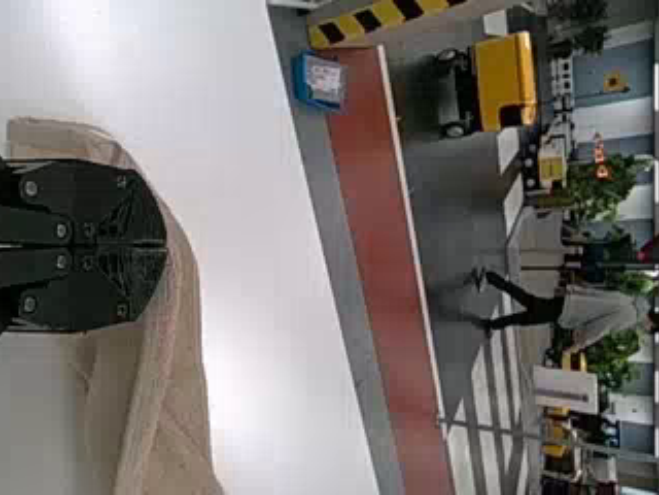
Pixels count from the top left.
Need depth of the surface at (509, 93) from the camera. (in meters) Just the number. 3.64
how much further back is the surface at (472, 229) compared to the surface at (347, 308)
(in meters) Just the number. 2.51
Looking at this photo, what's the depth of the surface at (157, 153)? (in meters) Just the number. 0.40
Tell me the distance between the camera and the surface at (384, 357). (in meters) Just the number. 2.78
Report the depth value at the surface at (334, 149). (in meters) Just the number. 2.33
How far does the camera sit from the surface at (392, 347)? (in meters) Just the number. 2.91
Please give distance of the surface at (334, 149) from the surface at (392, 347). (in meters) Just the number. 1.35
